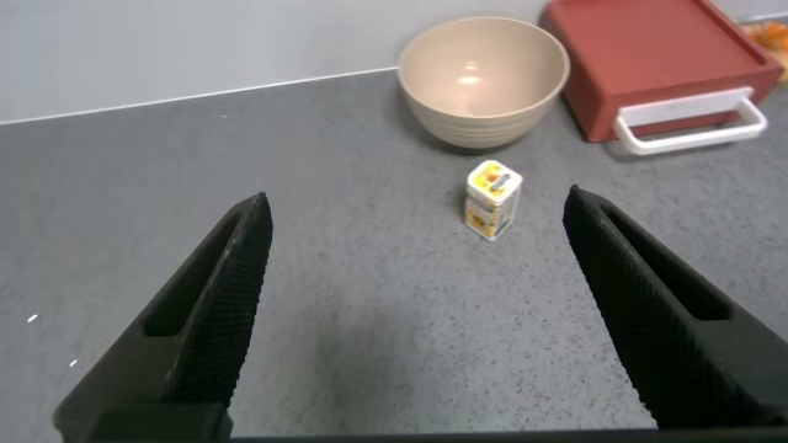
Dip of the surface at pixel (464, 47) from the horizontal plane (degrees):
58
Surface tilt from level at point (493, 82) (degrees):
38
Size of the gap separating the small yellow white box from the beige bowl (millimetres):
47
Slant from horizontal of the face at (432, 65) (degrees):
59
